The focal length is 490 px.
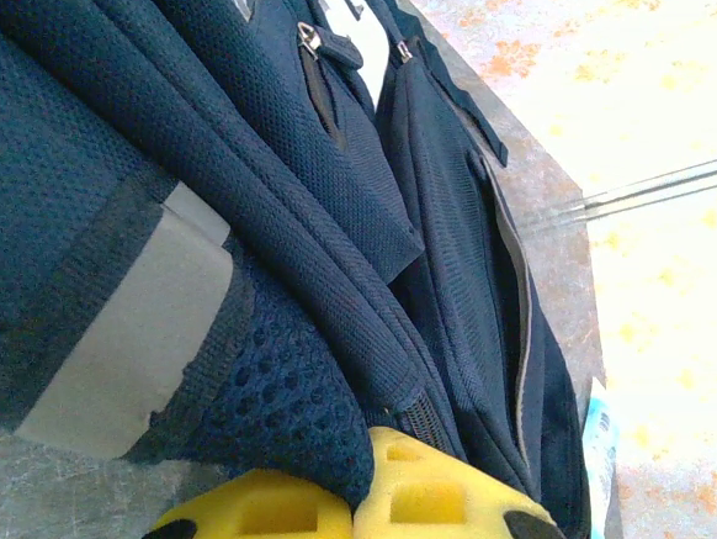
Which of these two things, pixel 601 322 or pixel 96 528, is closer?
pixel 96 528

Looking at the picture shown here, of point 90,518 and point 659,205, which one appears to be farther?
point 659,205

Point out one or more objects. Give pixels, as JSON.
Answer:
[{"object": "bag", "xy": [437, 265]}]

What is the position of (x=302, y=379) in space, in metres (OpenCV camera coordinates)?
(-0.008, 0.016, 0.070)

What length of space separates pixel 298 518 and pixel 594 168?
2.404ft

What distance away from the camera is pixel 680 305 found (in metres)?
0.656

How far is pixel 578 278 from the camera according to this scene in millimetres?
634

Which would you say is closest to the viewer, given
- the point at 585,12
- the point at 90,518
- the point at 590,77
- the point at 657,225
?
the point at 90,518

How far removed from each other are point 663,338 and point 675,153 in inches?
9.86

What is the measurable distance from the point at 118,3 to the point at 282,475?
0.233ft

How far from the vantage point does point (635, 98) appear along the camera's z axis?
55.0 cm

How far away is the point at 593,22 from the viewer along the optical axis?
0.457 m

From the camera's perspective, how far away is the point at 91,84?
6.1 cm

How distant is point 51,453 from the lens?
0.165m

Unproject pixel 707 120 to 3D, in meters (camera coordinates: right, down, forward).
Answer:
(0.421, -0.180, 0.582)

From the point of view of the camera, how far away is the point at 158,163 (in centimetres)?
6.7

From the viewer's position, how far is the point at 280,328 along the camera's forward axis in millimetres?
73

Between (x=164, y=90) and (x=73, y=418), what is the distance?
0.044 metres
